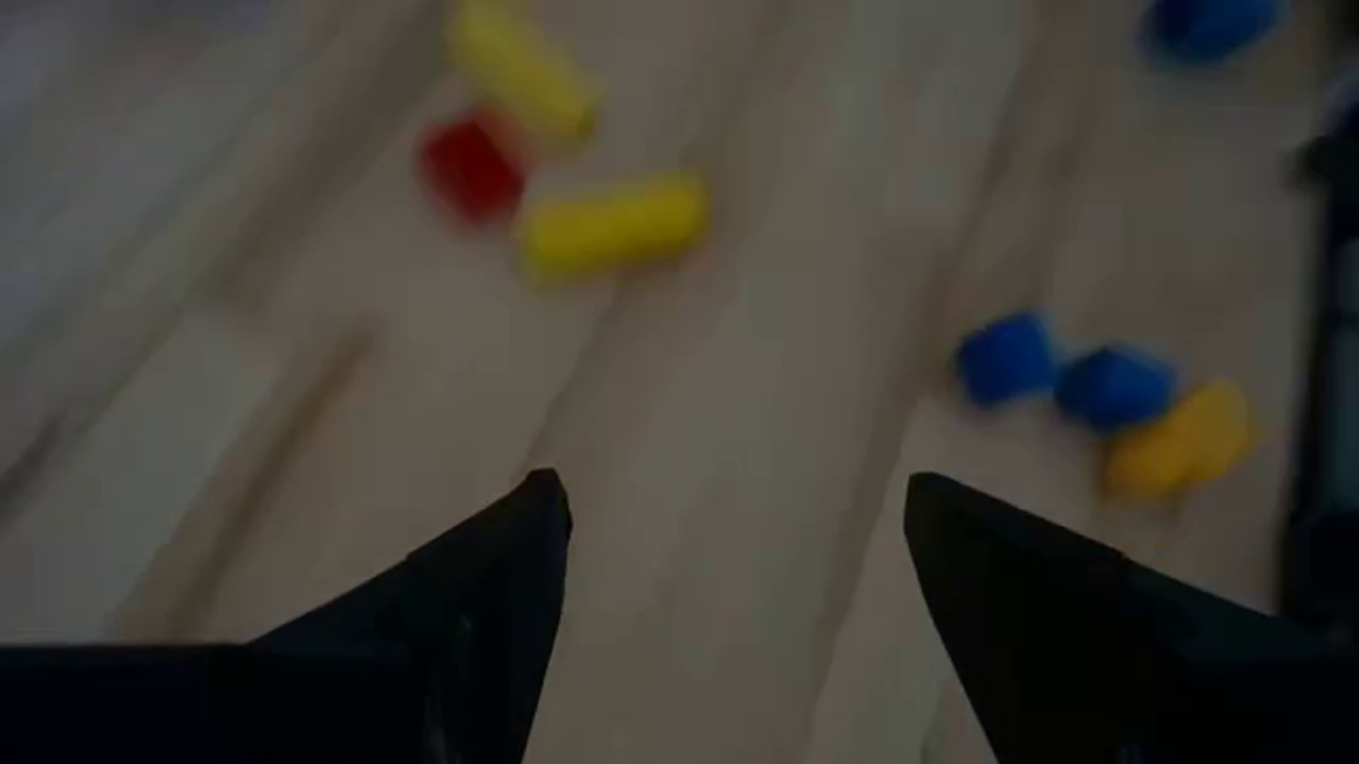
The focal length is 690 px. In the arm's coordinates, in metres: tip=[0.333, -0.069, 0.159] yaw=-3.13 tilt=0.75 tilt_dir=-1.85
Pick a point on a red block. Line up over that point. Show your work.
Red block: pixel (472, 164)
Going straight down, the gripper lands at: (602, 590)
Gap right in the picture ≈ -0.062 m
Gap up in the picture ≈ 0.155 m
Picture right, in the arm's axes = (cos(yaw), sin(yaw)) = (cos(-3.13), sin(-3.13)) = (-1.000, -0.012)
Picture up, in the arm's axes = (-sin(yaw), cos(yaw)) = (0.012, -1.000)
Move = gap right * picture right + gap up * picture up = -0.062 * (-1.000, -0.012) + 0.155 * (0.012, -1.000) = (0.064, -0.154) m
Target = tip + move = (0.333, -0.069) + (0.064, -0.154) = (0.397, -0.223) m
Distance to move = sqrt(0.064^2 + (-0.154)^2) = 0.167 m
Already lined up (within 0.02 m)? 0.167 >= 0.02, so no
